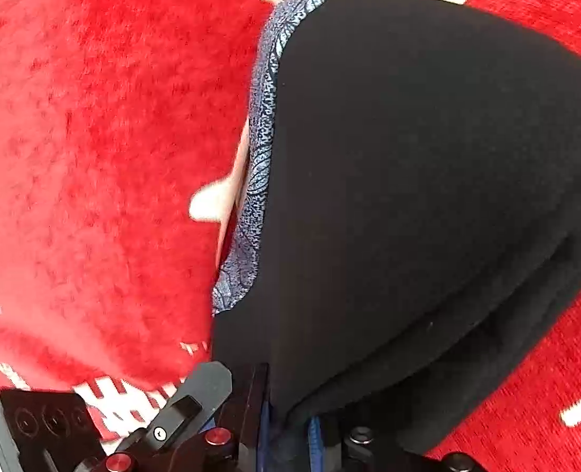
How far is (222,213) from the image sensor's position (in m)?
0.279

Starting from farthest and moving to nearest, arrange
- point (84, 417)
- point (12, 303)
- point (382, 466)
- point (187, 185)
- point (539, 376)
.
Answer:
point (12, 303) → point (187, 185) → point (84, 417) → point (539, 376) → point (382, 466)

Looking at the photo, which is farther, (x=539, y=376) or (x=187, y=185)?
(x=187, y=185)

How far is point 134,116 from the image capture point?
0.617 ft

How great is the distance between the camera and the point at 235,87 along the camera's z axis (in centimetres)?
20.7

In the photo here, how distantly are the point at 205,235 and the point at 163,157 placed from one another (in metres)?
0.092

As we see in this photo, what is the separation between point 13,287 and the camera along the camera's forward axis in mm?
305

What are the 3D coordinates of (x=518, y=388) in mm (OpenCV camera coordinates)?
(101, 62, 105)

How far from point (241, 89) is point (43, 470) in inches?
10.57

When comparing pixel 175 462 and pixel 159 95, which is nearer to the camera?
pixel 175 462

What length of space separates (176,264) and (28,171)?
169 millimetres

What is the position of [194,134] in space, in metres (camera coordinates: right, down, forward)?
(-0.066, -0.073, 0.217)

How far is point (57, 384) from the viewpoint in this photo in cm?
54.2

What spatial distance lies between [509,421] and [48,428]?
24.6cm

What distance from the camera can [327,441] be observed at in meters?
0.075

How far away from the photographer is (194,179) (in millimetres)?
243

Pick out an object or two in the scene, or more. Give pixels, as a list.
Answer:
- pants (427,206)

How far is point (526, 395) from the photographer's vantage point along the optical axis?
0.335 feet
